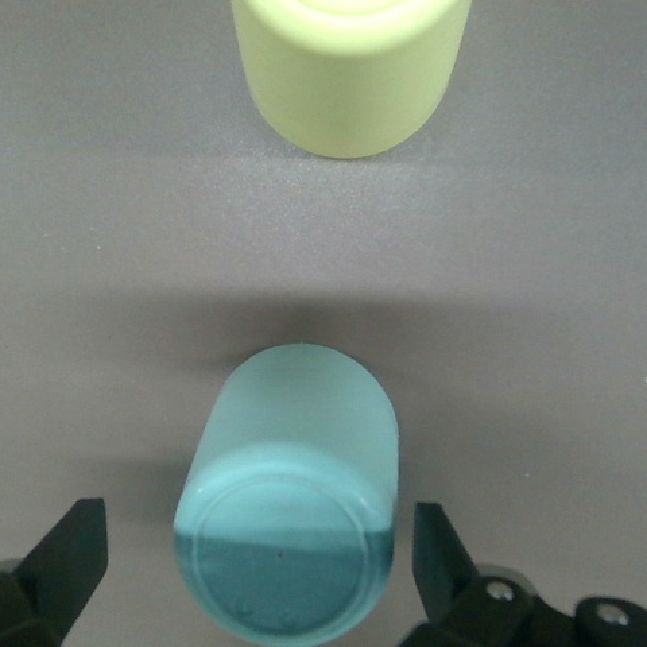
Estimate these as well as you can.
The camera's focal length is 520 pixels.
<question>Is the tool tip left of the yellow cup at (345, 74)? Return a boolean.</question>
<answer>true</answer>
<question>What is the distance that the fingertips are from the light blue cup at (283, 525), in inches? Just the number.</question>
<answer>1.7</answer>
